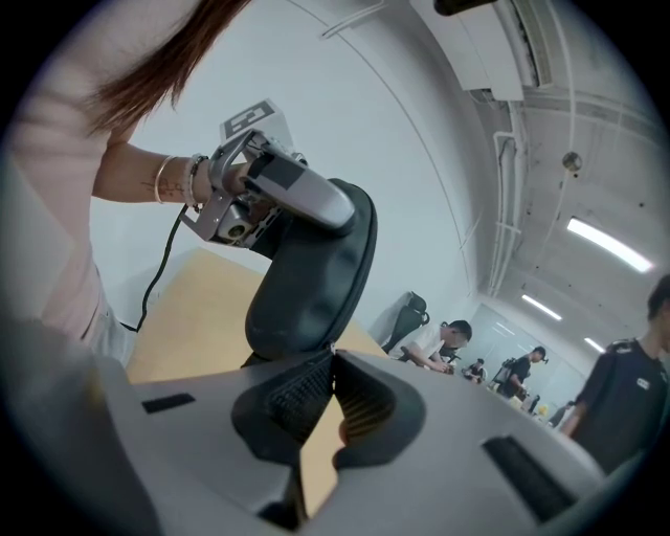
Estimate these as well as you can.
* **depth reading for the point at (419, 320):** 139.9 cm
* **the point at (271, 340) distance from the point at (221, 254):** 73.5 cm
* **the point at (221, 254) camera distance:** 62.8 cm
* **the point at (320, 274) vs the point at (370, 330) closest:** the point at (320, 274)
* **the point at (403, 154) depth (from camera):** 88.0 cm
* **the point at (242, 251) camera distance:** 67.7 cm
